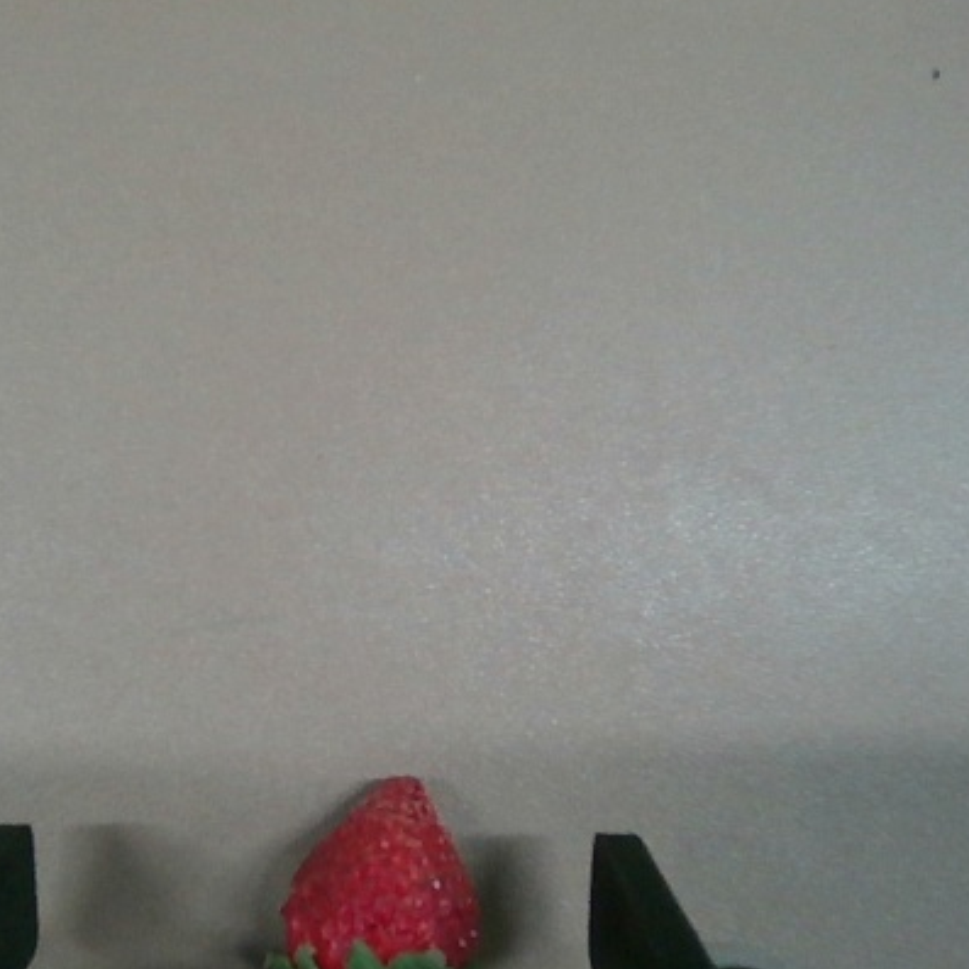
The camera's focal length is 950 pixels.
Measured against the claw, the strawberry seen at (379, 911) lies right.
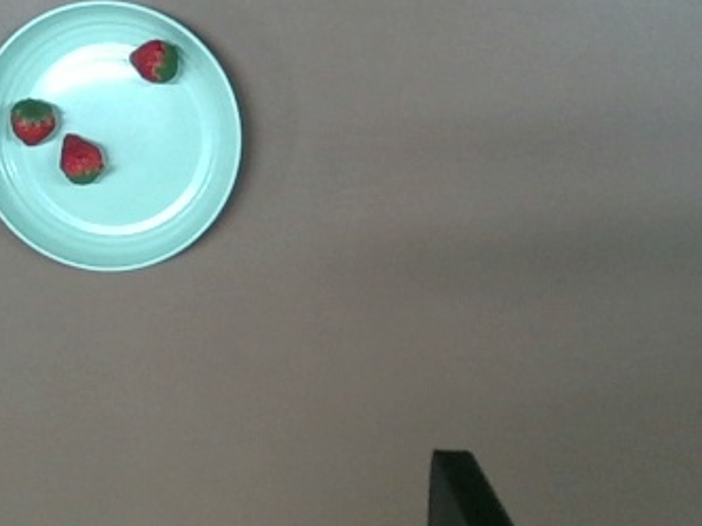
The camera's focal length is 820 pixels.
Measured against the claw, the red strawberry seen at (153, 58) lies left.
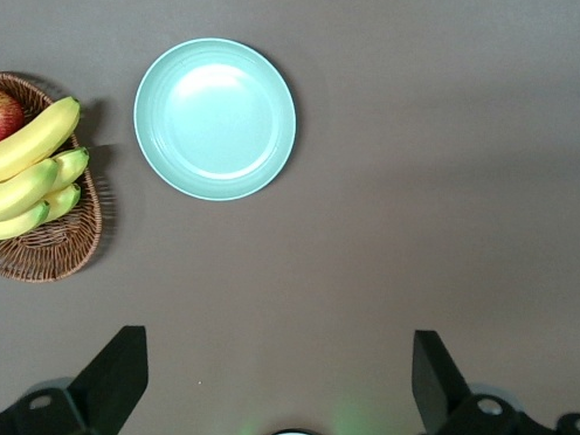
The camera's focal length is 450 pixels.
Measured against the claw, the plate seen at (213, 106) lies left.
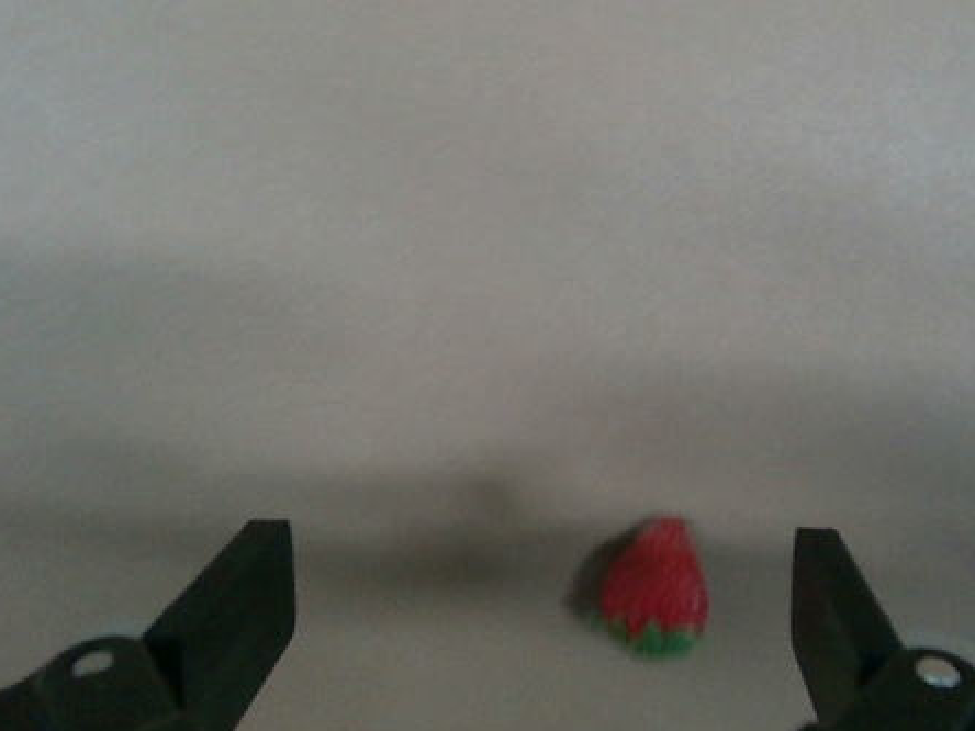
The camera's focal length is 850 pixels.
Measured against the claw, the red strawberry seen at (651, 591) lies right.
